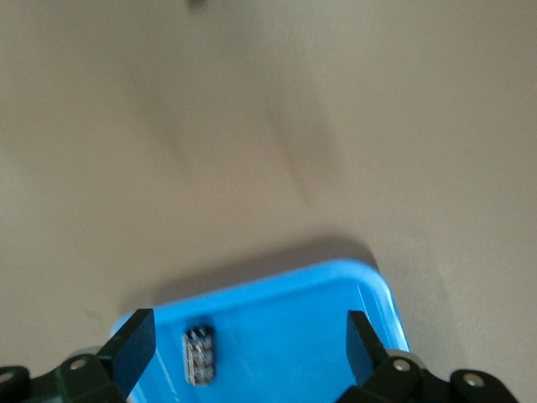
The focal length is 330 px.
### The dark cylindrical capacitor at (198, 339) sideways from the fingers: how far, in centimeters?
Probably 5.7 centimeters to the left.

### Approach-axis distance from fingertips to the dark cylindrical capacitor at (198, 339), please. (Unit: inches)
I'd say 5.1 inches.

